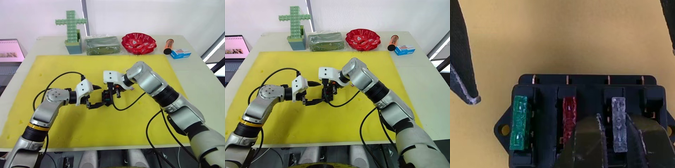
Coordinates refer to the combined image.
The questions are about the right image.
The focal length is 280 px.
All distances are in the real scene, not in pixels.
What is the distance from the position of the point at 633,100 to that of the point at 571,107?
2.8cm

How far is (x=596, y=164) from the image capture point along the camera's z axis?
0.06m

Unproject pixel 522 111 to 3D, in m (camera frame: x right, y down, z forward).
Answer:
(-0.016, 0.011, 0.112)

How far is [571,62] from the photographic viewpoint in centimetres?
13.6

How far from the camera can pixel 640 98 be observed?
119 millimetres

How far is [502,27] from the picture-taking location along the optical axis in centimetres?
14.3

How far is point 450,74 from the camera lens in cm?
8.7

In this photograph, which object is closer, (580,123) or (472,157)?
(580,123)

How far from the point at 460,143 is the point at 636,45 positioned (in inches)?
3.73

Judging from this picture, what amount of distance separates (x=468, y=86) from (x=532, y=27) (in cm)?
6.0

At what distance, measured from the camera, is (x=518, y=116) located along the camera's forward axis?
0.11 m

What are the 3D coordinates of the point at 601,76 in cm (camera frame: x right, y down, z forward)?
(1.8, -0.4, 12.9)

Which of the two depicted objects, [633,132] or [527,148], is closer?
[633,132]

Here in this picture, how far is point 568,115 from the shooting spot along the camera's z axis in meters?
0.12

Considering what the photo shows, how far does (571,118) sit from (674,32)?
0.177 ft

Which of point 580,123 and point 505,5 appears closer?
point 580,123

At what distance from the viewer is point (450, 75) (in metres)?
0.09
